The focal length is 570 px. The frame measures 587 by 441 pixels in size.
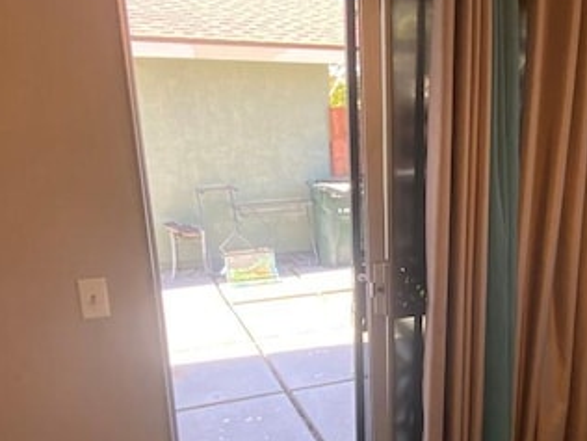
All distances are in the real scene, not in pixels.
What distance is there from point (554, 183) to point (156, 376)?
1415mm

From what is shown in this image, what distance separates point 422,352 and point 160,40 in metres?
4.11

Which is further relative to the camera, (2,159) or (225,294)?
(225,294)

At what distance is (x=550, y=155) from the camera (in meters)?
1.85

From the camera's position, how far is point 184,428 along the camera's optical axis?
3.02 meters

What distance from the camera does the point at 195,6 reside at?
5272 millimetres

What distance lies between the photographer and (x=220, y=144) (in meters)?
7.32

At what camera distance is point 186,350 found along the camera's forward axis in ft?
13.7

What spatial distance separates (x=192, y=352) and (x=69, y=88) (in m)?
2.83

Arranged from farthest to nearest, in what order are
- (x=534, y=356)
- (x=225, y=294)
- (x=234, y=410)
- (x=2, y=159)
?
(x=225, y=294)
(x=234, y=410)
(x=534, y=356)
(x=2, y=159)

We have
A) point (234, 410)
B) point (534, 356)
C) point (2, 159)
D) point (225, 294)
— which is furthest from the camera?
point (225, 294)

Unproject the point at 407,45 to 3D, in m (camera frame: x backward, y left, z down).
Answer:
(-1.80, -0.36, -0.53)

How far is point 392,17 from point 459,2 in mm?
208

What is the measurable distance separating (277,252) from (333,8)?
3.30 m

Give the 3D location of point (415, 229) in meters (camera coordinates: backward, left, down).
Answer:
(-1.88, -0.41, 0.03)

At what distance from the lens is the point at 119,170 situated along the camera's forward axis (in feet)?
5.42

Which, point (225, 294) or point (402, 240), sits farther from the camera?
point (225, 294)

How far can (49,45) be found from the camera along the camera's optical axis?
1589 millimetres

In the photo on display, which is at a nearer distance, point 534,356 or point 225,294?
point 534,356

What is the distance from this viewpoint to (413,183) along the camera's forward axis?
6.09 feet

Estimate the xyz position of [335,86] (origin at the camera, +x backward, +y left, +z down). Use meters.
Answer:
(-7.51, -0.59, -1.66)

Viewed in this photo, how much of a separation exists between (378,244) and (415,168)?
28 centimetres

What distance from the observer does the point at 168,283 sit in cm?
633
